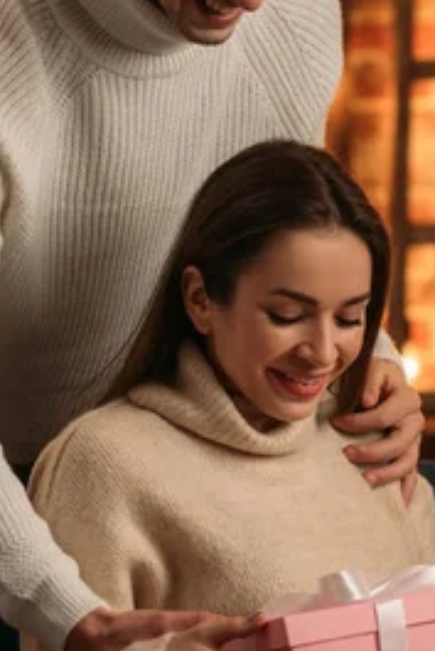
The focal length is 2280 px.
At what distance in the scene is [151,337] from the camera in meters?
1.96

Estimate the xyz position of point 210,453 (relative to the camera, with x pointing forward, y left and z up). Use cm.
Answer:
(191, 1, -11)

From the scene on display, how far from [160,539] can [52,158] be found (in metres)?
0.34

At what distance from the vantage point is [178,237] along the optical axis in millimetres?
2013

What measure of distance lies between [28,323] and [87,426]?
164mm

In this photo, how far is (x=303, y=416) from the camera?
75.6 inches

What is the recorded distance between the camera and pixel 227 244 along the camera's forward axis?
1.91 meters

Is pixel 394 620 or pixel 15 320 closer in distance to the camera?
pixel 394 620

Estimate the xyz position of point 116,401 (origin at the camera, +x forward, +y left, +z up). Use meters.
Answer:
(1.95, 0.09, -0.06)

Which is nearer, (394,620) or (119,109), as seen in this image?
(394,620)

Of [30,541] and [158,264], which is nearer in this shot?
[30,541]

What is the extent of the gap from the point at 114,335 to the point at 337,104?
277 centimetres

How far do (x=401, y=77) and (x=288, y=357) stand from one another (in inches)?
113

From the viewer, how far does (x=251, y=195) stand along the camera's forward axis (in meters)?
1.92

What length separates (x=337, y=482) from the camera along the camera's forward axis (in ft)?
6.42

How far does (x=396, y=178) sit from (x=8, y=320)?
269 centimetres

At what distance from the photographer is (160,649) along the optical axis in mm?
1653

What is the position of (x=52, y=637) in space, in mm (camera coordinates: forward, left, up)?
(1736, 125, -237)

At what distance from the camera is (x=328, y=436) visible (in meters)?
2.00

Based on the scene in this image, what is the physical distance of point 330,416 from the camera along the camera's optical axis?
2023 mm

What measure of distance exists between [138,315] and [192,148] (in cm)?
16
